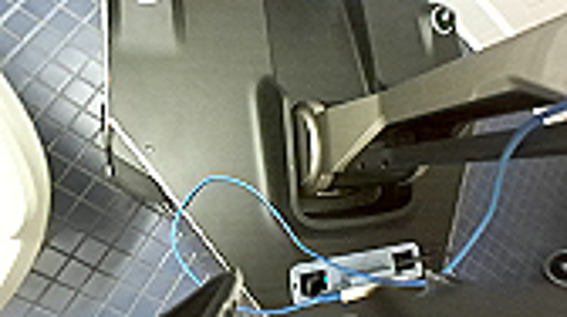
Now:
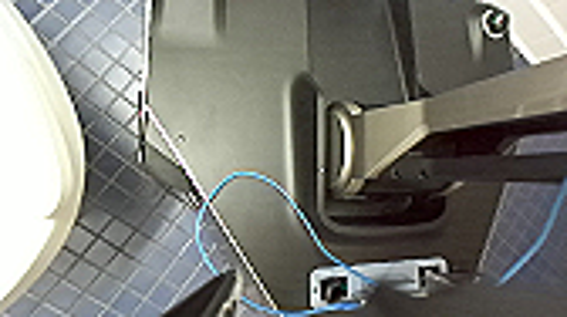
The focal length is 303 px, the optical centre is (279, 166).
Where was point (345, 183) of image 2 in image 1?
[315, 179]
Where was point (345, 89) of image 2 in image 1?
[309, 89]
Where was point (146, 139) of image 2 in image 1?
[113, 152]
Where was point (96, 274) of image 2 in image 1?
[72, 296]
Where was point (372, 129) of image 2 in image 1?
[336, 125]
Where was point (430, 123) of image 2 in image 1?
[387, 113]
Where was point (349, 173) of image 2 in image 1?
[318, 169]
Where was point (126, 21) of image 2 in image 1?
[84, 35]
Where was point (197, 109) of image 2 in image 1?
[163, 118]
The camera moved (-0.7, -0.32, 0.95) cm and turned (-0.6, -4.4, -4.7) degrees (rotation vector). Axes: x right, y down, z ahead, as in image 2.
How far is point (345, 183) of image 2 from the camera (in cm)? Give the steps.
Same point in image 1: (315, 179)
Lens distortion: small
Without the rotation = (315, 179) rotated by (0.6, 4.4, 4.7) degrees = (338, 180)
Parallax in x = 338 - 345 = -7 px, too small to triangulate
Estimated depth: about 36.1 cm
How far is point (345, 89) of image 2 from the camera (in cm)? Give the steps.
Same point in image 1: (309, 89)
Lens distortion: small
Without the rotation = (309, 89) rotated by (0.6, 4.4, 4.7) degrees = (339, 88)
Parallax in x = 339 - 345 = -6 px, too small to triangulate
Estimated depth: about 49.3 cm
